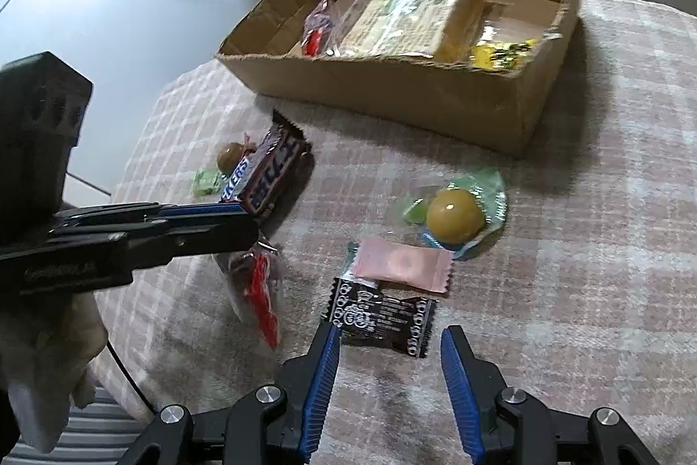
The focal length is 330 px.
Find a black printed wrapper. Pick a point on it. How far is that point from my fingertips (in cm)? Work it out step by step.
Where the fingertips would meet: pixel (388, 340), depth ≈ 12.9 cm
Black printed wrapper: pixel (379, 318), depth ≈ 15.0 cm
Forward = object depth - fingertip depth = 15.0 - 12.9 = 2.1 cm
Right of the fingertips ≈ -0.4 cm
Down from the fingertips ≈ -0.5 cm
Total distance = √(forward² + right² + down²) = √(2.1² + (-0.4)² + (-0.5)²) = 2.2 cm
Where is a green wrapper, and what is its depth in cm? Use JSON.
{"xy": [456, 215], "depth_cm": 14.9}
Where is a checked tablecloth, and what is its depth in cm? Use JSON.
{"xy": [649, 233], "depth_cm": 12.2}
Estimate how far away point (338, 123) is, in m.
0.216
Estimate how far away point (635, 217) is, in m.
0.128
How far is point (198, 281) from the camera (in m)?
0.222
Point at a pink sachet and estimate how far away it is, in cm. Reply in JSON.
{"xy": [403, 265], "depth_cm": 15.7}
